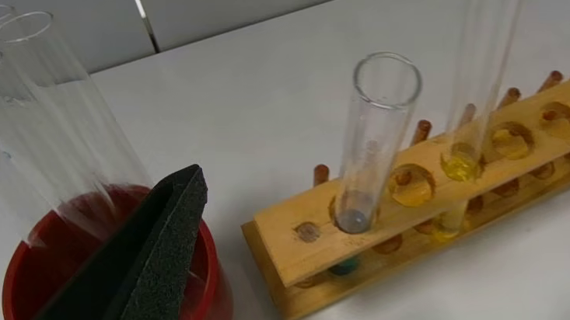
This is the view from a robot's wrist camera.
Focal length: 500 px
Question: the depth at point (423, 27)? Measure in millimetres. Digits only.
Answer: 390

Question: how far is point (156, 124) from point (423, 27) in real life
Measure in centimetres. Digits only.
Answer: 21.3

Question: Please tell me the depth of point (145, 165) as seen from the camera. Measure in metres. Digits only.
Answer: 0.339

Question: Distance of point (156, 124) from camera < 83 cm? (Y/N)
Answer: Y.

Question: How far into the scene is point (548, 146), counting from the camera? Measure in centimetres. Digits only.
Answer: 23.4

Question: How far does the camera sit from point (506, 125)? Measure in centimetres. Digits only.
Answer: 24.1

